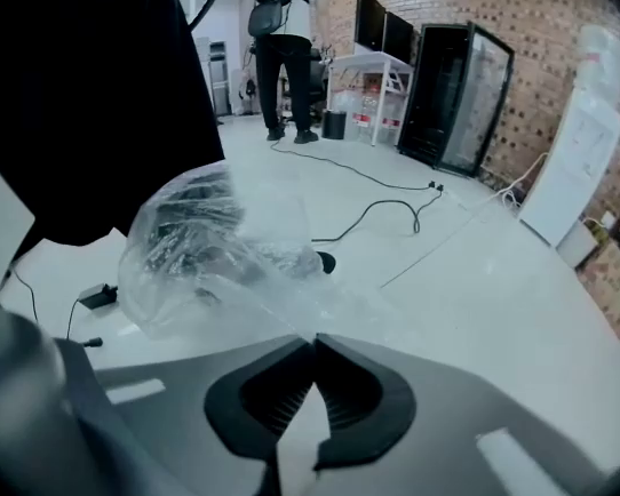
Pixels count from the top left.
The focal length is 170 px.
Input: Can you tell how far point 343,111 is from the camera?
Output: 1321mm
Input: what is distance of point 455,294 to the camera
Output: 327mm
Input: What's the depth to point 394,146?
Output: 1376mm
